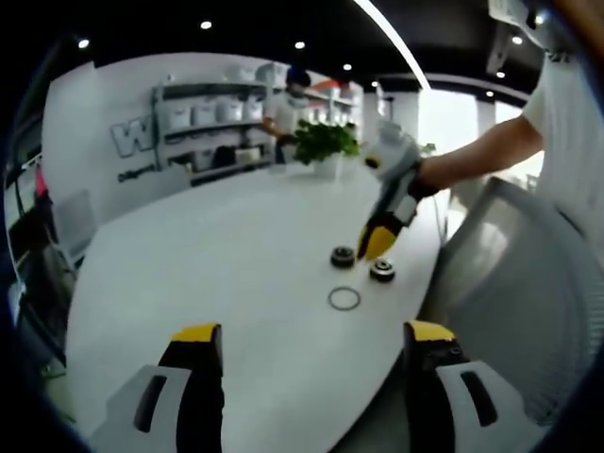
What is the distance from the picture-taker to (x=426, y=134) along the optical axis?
4090mm

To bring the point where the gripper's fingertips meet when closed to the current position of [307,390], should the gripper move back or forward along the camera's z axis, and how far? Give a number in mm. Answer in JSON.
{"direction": "forward", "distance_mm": 36}

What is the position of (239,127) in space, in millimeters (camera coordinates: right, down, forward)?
(-1045, -1568, 2626)

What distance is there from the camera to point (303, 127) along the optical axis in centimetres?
93.9

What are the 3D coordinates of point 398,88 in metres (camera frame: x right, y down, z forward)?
(2.478, -3.928, 4.061)

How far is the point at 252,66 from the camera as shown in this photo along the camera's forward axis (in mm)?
2334

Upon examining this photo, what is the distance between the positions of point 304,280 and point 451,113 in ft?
18.48

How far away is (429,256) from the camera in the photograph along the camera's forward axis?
340 mm

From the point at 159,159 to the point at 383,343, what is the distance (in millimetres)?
2777

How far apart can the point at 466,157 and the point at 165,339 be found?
19.81 inches

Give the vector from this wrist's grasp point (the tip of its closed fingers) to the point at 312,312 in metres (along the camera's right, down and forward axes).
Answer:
(0.002, 0.047, 0.131)

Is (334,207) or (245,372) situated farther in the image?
(334,207)

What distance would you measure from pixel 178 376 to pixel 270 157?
9.698 ft

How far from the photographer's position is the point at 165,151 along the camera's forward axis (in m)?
1.93

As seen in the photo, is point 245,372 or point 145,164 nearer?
point 245,372

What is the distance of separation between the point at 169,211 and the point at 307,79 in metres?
1.61

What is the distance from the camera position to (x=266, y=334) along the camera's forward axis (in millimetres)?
215

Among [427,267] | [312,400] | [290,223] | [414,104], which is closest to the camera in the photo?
[312,400]

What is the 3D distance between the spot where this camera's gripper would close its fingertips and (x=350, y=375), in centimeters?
10.8

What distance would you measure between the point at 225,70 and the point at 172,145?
1385 mm

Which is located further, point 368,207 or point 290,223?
point 368,207

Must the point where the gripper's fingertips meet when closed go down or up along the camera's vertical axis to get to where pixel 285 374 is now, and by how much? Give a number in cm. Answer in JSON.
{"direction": "down", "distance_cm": 8.8}

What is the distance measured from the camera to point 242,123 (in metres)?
2.08

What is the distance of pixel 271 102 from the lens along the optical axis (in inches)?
61.63

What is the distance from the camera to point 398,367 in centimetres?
17.4

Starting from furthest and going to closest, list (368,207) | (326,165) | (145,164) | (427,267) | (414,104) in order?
(414,104) → (145,164) → (326,165) → (368,207) → (427,267)

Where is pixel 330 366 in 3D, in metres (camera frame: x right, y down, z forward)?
(0.024, 0.142, 0.175)
